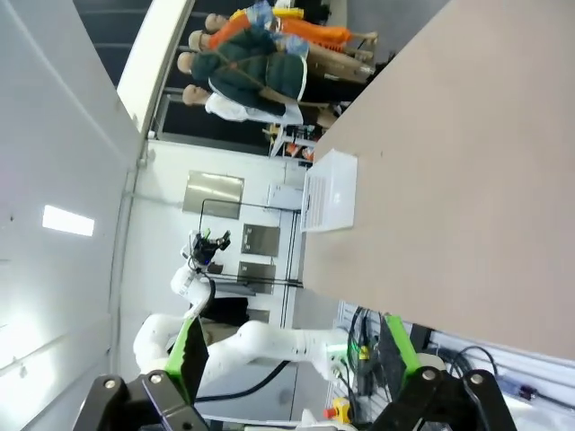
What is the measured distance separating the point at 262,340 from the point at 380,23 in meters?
3.100

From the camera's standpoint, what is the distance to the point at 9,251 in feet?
4.785

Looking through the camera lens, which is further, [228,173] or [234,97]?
[228,173]

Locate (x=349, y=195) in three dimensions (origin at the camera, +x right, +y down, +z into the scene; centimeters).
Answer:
(16.1, -8.2, 84.5)

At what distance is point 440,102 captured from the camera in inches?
20.19

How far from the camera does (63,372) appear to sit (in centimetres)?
209.7

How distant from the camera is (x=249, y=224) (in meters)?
4.098

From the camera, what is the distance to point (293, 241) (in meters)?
4.178

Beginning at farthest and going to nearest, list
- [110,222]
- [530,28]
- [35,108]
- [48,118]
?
[110,222] > [48,118] > [35,108] > [530,28]

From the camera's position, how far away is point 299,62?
2.017 metres

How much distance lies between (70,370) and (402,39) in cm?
403.2

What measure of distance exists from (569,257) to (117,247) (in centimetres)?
391.9

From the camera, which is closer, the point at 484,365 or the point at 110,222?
the point at 484,365

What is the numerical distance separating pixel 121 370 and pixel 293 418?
2.267 m

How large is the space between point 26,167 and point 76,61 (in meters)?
0.926

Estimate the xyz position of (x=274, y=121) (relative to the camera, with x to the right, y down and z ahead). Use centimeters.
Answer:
(-11.6, -84.5, 253.7)

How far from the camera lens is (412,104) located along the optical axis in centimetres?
60.7

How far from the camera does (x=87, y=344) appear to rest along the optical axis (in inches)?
104.27

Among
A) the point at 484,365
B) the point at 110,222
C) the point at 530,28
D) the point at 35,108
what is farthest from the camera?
the point at 110,222

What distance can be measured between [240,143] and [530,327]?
433.2 centimetres

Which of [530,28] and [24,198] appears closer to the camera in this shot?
[530,28]

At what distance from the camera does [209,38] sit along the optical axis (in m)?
2.093

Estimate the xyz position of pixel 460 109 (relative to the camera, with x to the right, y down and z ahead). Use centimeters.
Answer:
(28.0, -19.0, 45.8)
